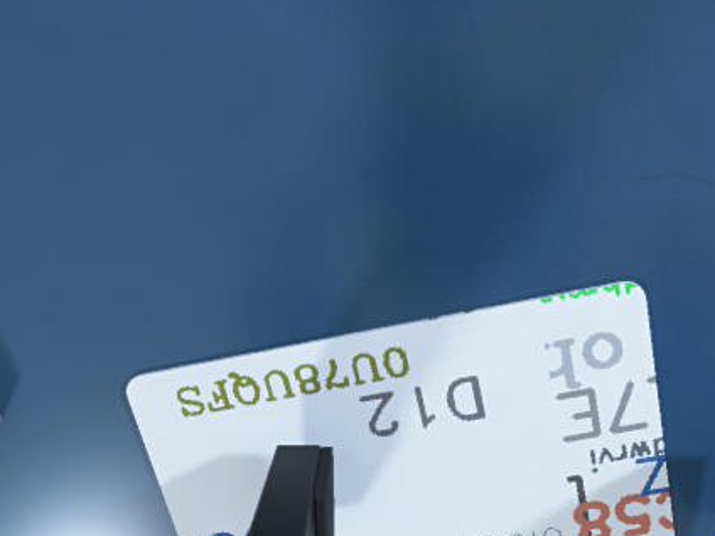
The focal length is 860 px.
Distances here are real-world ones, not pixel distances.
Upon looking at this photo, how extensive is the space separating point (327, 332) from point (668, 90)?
6.4 cm

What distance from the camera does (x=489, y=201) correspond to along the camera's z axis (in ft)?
0.43

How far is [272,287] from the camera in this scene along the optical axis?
0.453ft

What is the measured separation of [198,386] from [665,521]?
0.08m

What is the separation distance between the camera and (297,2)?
0.402ft

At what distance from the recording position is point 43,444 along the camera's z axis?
0.15 m

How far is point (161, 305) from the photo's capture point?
5.52 inches

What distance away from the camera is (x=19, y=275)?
0.14 metres

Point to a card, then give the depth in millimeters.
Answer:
(434, 439), 146 millimeters

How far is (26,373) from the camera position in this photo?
14.6 cm

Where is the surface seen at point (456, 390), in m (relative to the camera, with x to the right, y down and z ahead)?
(0.016, 0.020, 0.142)

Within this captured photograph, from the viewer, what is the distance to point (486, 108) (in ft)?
0.41

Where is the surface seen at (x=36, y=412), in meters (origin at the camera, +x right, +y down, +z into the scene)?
(-0.054, 0.024, 0.148)
